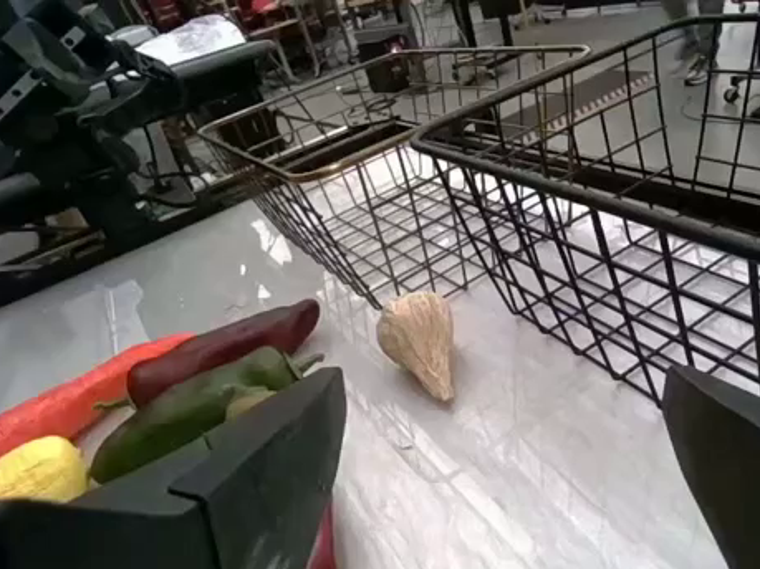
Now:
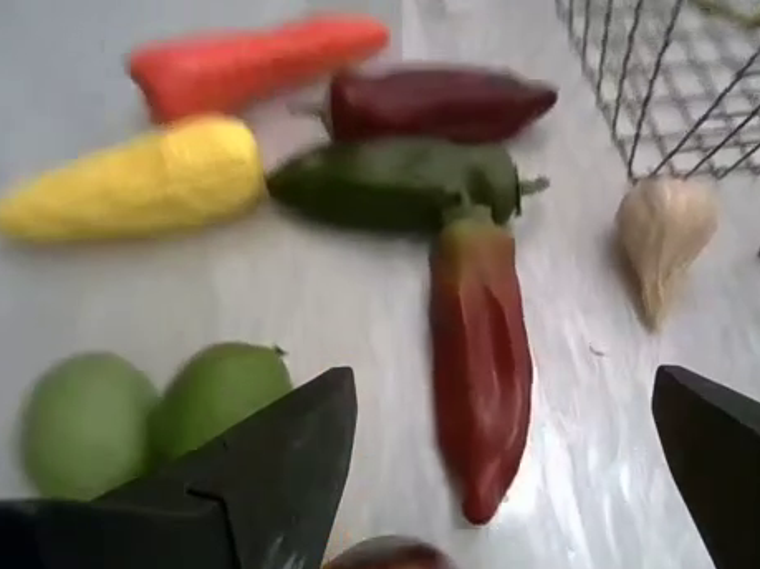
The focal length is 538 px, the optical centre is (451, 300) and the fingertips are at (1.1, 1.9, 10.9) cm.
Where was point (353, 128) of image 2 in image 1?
[154, 398]
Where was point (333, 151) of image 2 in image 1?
[132, 415]
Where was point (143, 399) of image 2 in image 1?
out of view
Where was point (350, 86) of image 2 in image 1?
[140, 371]
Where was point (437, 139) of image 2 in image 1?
[216, 367]
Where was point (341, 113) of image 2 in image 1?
[141, 392]
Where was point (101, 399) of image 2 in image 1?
out of view
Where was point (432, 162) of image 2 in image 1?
[212, 382]
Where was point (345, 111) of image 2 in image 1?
[142, 389]
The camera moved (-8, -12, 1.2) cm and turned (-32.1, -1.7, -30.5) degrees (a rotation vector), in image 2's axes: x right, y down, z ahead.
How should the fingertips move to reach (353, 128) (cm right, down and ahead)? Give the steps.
Match in image 1: (154, 398)
Lens distortion: small
With the camera's turn undone = (154, 398) rotated by (32.1, 1.7, 30.5) degrees = (210, -90)
Parallax in y = -90 - 128 = -218 px
Pixels from centre = -90 - 300 = -390 px
Depth = (focal length * move down - pixels from centre * move ahead) / parallax = (538 * (-12) - (-390) * 1.2) / (-218) = (-6456 - (-468)) / (-218) = -5988 / (-218) = 27.5 cm
Right of the camera = (x - centre x) * depth / focal length = (353 - 451) * 27.5 / 538 = -5.0 cm
Down from the camera = (y - centre y) * depth / focal length = (128 - 300) * 27.5 / 538 = -8.8 cm
From the fingertips = (right, down, depth) - fingertips = (-5.0, -8.8, 27.5) - (1.1, 1.9, 10.9) = (-6.1, -10.7, 16.6) cm
Between the fingers? no
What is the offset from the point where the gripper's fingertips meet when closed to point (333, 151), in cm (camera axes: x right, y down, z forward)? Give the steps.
Match in image 1: (132, 415)
Lens distortion: small
With the camera's turn undone = (132, 415) rotated by (32.1, 1.7, 30.5) degrees = (182, -83)
Parallax in y = -83 - 151 = -234 px
Pixels from centre = -83 - 300 = -383 px
Depth = (focal length * move down - pixels from centre * move ahead) / parallax = (538 * (-12) - (-383) * 1.2) / (-234) = (-6456 - (-459.6)) / (-234) = -5996.4 / (-234) = 25.6 cm
Right of the camera = (x - centre x) * depth / focal length = (333 - 451) * 25.6 / 538 = -5.6 cm
Down from the camera = (y - centre y) * depth / focal length = (151 - 300) * 25.6 / 538 = -7.1 cm
From the fingertips = (right, down, depth) - fingertips = (-5.6, -7.1, 25.6) - (1.1, 1.9, 10.9) = (-6.7, -9.0, 14.7) cm
Between the fingers? no
